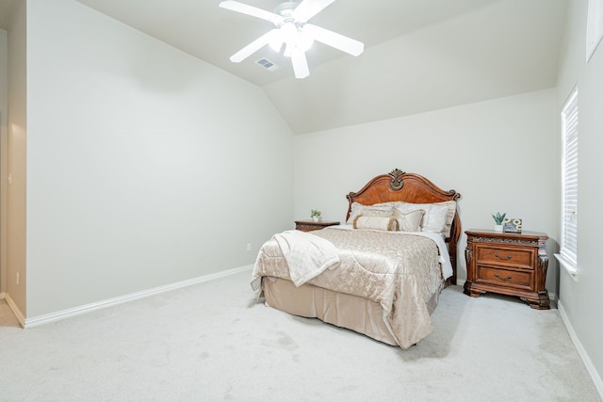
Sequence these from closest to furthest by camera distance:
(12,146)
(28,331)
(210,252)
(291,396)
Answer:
(291,396)
(28,331)
(12,146)
(210,252)

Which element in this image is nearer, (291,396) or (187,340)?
(291,396)

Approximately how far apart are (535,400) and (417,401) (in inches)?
25.6

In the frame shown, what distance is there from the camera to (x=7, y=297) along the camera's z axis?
316 cm

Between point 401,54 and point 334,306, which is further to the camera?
point 401,54

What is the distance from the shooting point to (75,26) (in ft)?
9.16

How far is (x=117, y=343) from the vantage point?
7.34 ft

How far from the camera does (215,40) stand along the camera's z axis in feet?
11.3

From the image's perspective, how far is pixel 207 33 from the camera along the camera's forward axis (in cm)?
328

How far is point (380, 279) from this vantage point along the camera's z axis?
2178mm

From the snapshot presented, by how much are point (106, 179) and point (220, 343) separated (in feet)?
6.90

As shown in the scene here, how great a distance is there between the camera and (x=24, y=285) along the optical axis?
8.47ft

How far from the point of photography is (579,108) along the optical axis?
213 centimetres

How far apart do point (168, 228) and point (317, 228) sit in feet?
7.37

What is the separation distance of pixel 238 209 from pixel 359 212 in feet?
6.07

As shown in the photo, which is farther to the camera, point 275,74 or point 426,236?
point 275,74

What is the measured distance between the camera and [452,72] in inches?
138

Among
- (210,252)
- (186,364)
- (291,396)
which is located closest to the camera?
(291,396)

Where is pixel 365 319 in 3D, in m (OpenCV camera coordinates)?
(0.51, 0.96, 2.31)

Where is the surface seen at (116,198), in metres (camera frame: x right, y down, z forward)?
(-2.00, -0.03, 3.09)

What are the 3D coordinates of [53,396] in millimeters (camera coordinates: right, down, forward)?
(-1423, 1123, 1637)

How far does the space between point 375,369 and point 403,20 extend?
3239mm

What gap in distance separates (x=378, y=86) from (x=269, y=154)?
6.79 feet
